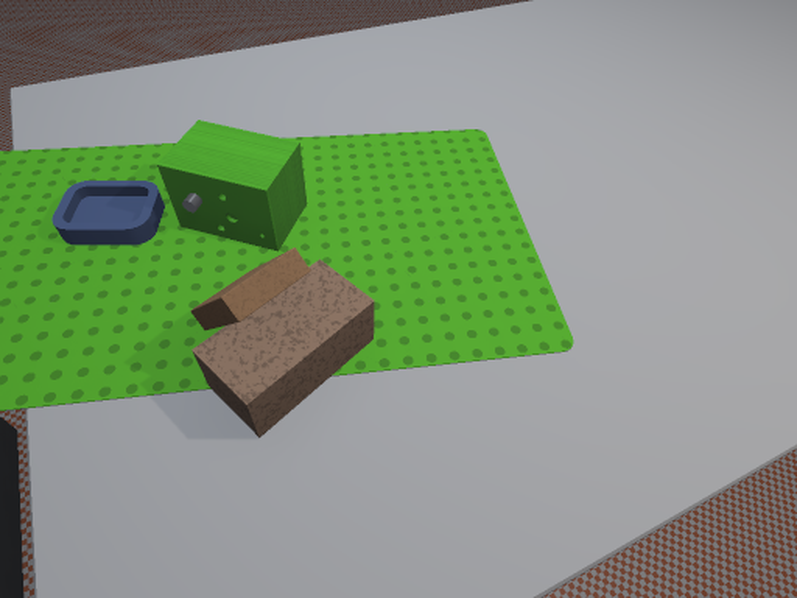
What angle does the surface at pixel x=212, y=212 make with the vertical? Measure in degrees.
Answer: 0°
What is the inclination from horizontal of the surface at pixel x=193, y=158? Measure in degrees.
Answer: 0°
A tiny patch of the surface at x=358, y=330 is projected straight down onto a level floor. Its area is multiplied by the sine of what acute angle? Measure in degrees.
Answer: 0°
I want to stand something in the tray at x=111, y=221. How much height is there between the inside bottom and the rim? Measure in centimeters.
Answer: 1 cm
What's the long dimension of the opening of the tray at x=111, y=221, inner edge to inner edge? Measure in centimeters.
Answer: 7 cm
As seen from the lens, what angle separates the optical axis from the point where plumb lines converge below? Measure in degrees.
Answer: 38°
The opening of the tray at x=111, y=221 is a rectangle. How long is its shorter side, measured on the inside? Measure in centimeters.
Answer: 5 cm
